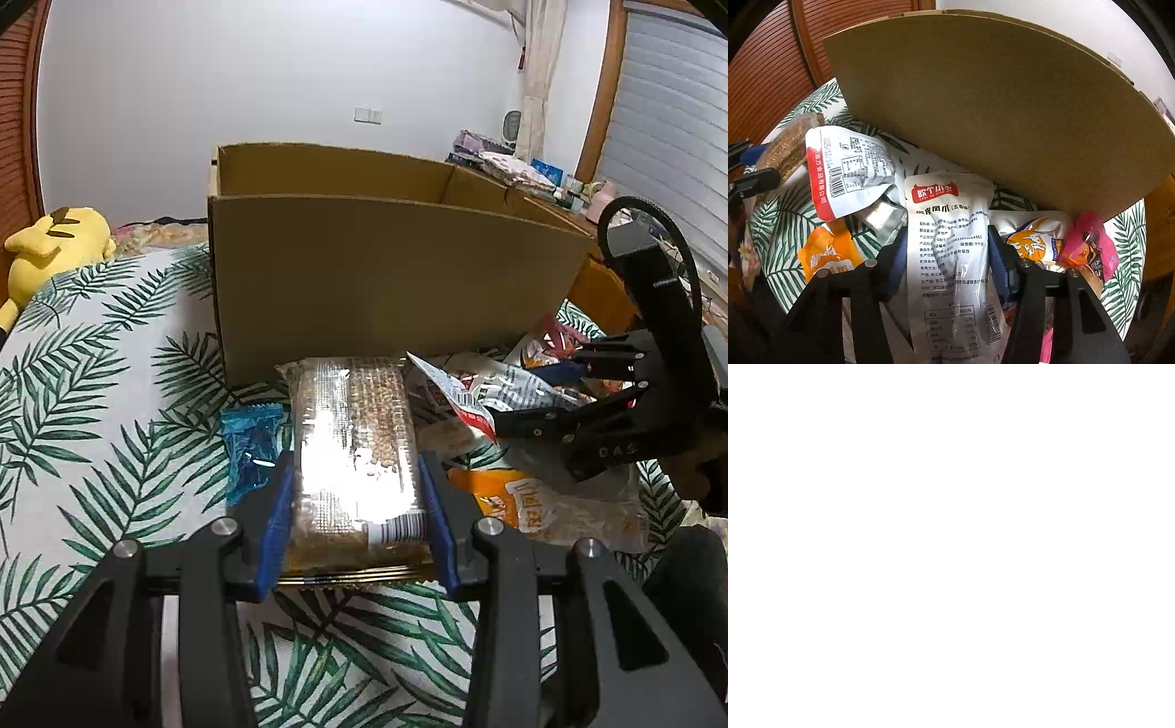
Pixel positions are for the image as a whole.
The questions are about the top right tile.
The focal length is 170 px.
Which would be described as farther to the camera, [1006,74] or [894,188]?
[894,188]

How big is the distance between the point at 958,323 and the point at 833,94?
379 millimetres

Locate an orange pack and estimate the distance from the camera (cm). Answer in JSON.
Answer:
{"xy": [829, 252], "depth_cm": 10.0}

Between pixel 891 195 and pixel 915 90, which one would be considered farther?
pixel 891 195

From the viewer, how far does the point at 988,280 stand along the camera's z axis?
9.3cm

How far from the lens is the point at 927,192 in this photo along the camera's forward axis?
0.13 metres

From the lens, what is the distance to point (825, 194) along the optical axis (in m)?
0.11

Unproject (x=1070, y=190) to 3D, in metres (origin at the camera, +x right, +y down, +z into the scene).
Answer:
(0.085, 0.004, 0.096)

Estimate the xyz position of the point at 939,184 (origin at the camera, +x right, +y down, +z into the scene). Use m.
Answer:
(-0.006, -0.001, 0.132)

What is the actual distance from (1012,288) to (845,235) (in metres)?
0.12

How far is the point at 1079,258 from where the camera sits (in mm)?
87

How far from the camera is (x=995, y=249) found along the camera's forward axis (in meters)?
0.09

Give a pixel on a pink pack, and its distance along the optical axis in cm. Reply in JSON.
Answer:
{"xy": [1088, 246], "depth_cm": 9.0}

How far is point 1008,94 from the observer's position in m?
0.07

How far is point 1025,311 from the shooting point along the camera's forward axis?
47 mm

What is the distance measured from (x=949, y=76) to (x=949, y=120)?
0.03m

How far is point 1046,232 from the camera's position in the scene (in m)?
0.11

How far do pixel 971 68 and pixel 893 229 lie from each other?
0.11 m
